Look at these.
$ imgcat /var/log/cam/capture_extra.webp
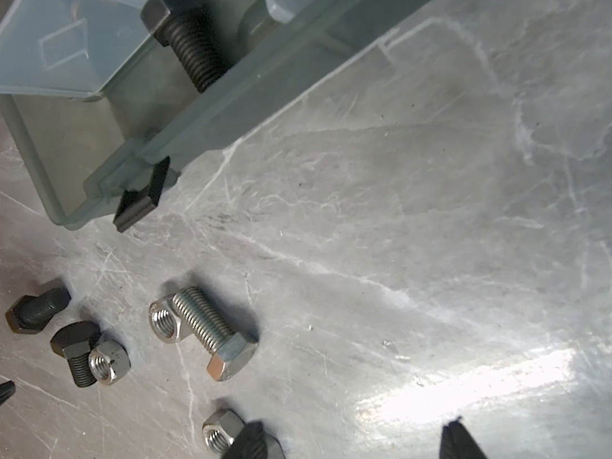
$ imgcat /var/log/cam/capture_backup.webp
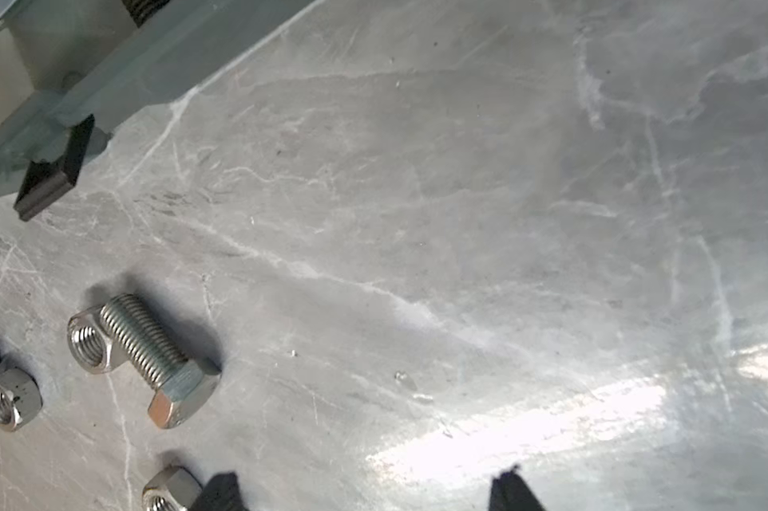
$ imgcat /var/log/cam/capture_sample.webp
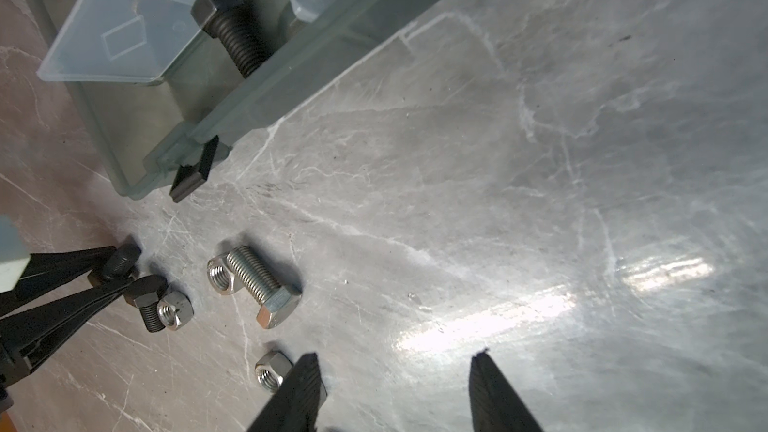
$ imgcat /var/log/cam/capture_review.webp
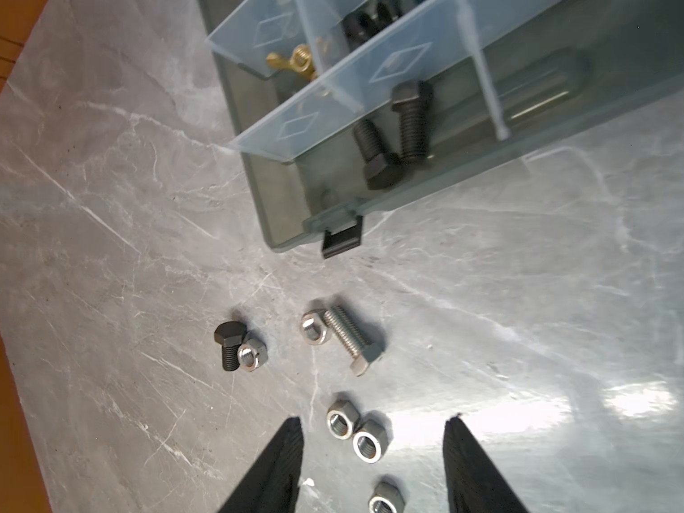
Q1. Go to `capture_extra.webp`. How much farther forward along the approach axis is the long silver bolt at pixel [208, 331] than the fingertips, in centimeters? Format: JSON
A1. {"result_cm": 9.2}

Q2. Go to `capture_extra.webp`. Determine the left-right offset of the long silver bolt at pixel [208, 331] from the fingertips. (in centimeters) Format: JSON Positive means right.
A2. {"right_cm": -7.8}

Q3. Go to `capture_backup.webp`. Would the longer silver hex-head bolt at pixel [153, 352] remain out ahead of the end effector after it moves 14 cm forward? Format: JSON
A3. {"result": false}

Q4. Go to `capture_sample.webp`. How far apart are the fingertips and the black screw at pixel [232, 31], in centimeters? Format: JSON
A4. {"result_cm": 15.8}

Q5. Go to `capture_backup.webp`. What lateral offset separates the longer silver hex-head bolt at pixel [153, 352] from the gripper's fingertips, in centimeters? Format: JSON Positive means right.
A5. {"right_cm": -8.1}

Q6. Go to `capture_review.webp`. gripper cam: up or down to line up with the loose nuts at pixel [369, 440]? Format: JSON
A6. {"result": "down"}

